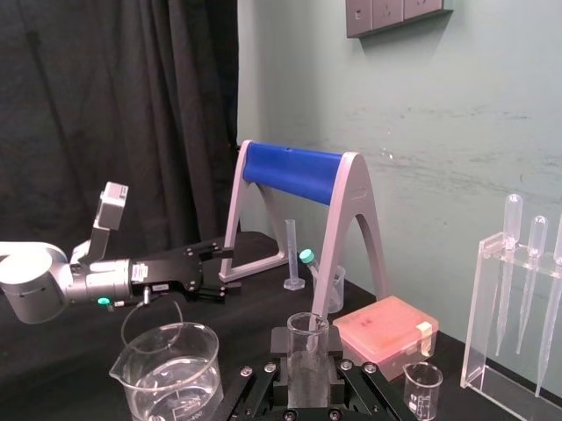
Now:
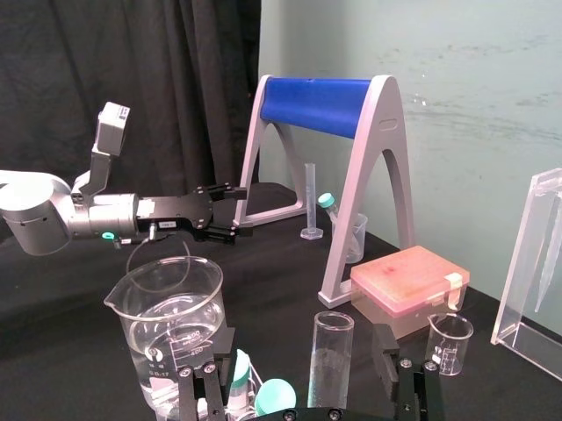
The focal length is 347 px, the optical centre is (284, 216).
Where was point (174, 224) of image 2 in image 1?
[166, 286]
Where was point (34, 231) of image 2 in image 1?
[32, 301]
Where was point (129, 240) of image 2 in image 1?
[122, 302]
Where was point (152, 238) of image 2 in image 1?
[146, 302]
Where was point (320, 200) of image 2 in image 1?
[301, 256]
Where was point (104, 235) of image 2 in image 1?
[99, 301]
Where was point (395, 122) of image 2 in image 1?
[364, 191]
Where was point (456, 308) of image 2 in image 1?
[428, 354]
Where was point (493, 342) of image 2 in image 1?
[462, 386]
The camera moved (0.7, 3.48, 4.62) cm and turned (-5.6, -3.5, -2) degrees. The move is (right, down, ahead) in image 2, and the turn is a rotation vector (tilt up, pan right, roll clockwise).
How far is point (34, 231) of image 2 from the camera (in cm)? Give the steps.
In image 1: (32, 301)
Lens distortion: small
With the camera's turn undone = (32, 301) rotated by (5.6, 3.5, 2) degrees = (65, 255)
Parallax in x = 65 - 34 = 31 px
Pixels from centre = 65 - 284 = -219 px
Depth = (focal length · move right - pixels from centre · move ahead) / parallax = (347 · 0.7 - (-219) · 4.62) / 31 = (242.9 - (-1011.78)) / 31 = 1254.68 / 31 = 40.5 cm
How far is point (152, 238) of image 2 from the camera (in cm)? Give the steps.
In image 1: (146, 302)
Lens distortion: small
With the camera's turn undone = (146, 302) rotated by (5.6, 3.5, 2) degrees = (170, 261)
Parallax in y = 261 - 238 = 23 px
Pixels from centre = 261 - 216 = 45 px
Depth = (focal length · move down - pixels from centre · move ahead) / parallax = (347 · 3.48 - 45 · 4.62) / 23 = (1207.56 - 207.9) / 23 = 999.66 / 23 = 43.5 cm
